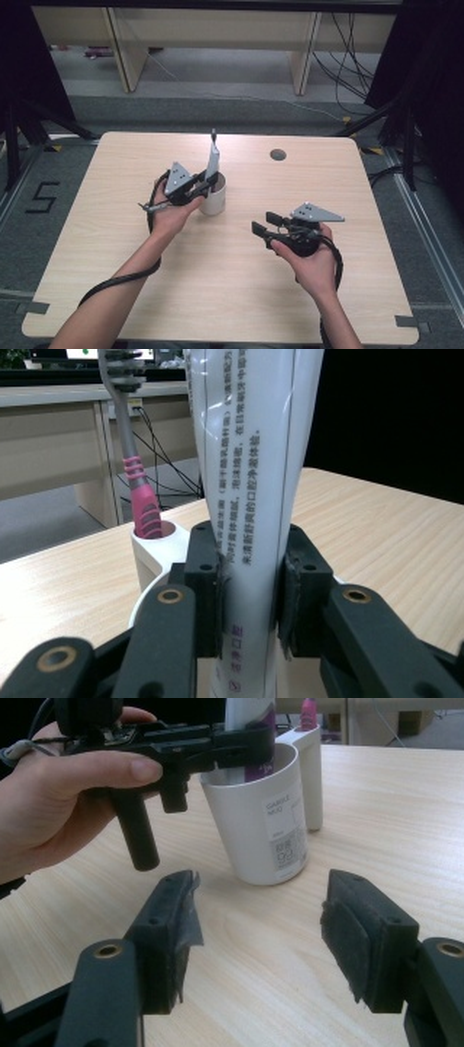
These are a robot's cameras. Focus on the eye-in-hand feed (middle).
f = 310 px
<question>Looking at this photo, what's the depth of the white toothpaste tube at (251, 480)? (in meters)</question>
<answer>0.071 m from the camera.</answer>
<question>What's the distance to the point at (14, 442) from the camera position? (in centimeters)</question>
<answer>95.1 cm from the camera.</answer>
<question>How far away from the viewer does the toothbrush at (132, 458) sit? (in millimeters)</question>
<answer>132 mm, roughly.</answer>
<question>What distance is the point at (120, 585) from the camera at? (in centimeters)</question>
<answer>25.7 cm or so.</answer>
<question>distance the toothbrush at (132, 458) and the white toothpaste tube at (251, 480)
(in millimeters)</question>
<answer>About 78 mm, straight-line.</answer>
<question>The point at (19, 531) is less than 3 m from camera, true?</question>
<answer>yes</answer>
